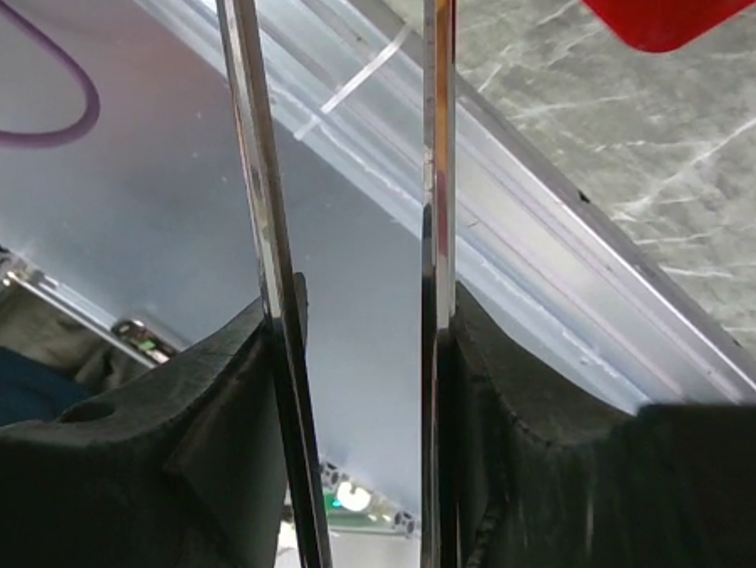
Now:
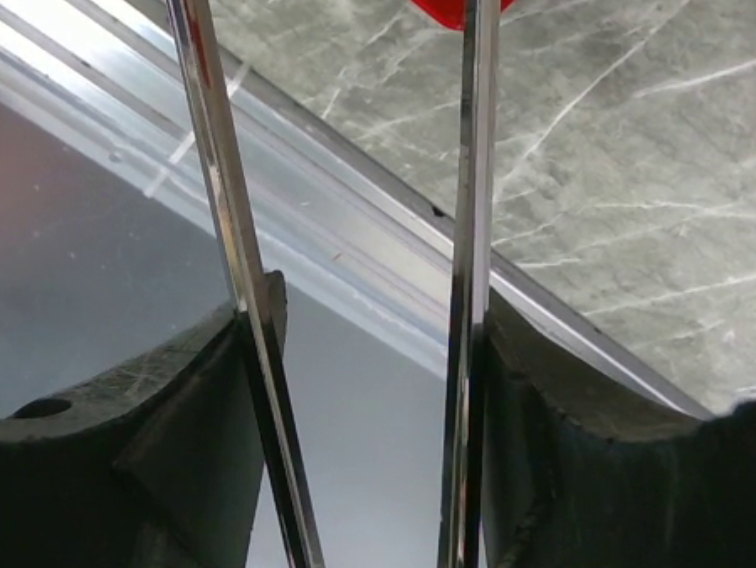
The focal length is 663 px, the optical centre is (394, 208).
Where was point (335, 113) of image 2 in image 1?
[492, 88]
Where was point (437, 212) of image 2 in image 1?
[584, 199]
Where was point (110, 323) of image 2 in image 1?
[251, 242]
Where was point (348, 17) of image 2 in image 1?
out of view
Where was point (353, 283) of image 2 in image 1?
[484, 252]
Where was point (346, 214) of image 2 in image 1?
[488, 187]
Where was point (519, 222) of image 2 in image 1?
[671, 227]
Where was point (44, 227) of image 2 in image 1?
[202, 150]
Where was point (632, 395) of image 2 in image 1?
on the gripper
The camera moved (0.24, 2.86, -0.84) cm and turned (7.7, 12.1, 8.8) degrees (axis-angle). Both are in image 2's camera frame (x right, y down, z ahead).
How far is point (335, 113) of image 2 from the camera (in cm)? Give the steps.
Same point in image 1: (492, 88)
Lens distortion: small
Without the rotation = (492, 88) rotated by (-7.7, -12.1, -8.8) degrees = (339, 176)
Shift in y = 176 - 113 = 63 px
Pixels from centre = 176 - 208 = -32 px
Depth = (focal length * move down - pixels from centre * move ahead) / shift = (663 * 2.86 - (-32) * (-0.84)) / 63 = (1896.18 - 26.88) / 63 = 1869.3 / 63 = 29.7 cm
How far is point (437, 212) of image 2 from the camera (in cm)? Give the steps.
Same point in image 1: (584, 199)
Lens distortion: small
Without the rotation = (584, 199) rotated by (-7.7, -12.1, -8.8) degrees = (443, 270)
Shift in y = 270 - 212 = 58 px
Pixels from centre = 270 - 208 = 62 px
Depth = (focal length * move down - pixels from centre * move ahead) / shift = (663 * 2.86 - 62 * (-0.84)) / 58 = (1896.18 - (-52.08)) / 58 = 1948.26 / 58 = 33.6 cm
